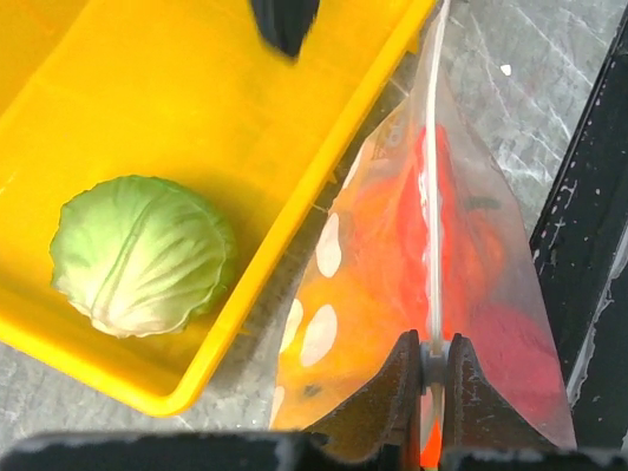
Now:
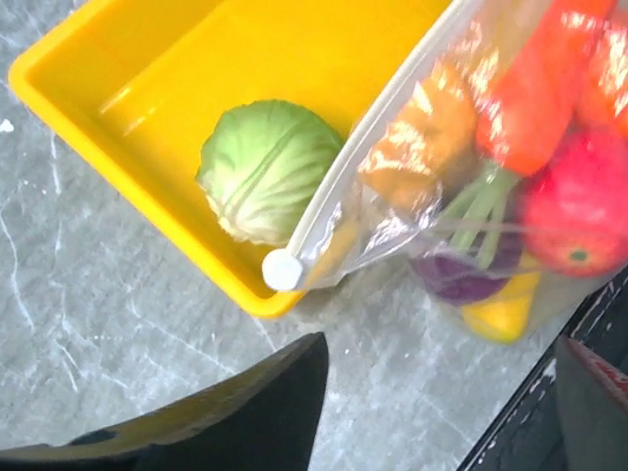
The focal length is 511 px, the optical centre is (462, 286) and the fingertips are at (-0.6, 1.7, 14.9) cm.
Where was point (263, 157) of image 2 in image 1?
[120, 248]
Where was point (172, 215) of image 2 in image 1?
[37, 334]
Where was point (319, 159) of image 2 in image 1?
[186, 234]
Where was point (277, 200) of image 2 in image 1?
[151, 288]
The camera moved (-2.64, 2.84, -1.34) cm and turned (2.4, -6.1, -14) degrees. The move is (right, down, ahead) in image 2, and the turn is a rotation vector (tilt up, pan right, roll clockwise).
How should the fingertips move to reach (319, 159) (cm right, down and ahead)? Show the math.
In image 1: (186, 234)
Lens distortion: small
With the camera's turn undone = (186, 234) rotated by (-2.4, 6.1, 14) degrees = (270, 202)
Parallax in x = 270 - 319 = -49 px
Pixels from centre = 270 - 462 = -192 px
Depth = (focal length × move right - pixels from centre × move ahead) / parallax = (511 × (-2.64) - (-192) × (-1.34)) / (-49) = (-1349.04 - 257.28) / (-49) = -1606.32 / (-49) = 32.8 cm
Right of the camera = (x - centre x) × depth / focal length = (319 - 462) × 32.8 / 511 = -9.2 cm
Down from the camera = (y - centre y) × depth / focal length = (159 - 286) × 32.8 / 511 = -8.2 cm
Offset = (right, down, depth) - fingertips = (-9.2, -8.2, 32.8) - (-0.6, 1.7, 14.9) = (-8.6, -9.9, 17.9) cm
Between the fingers? no
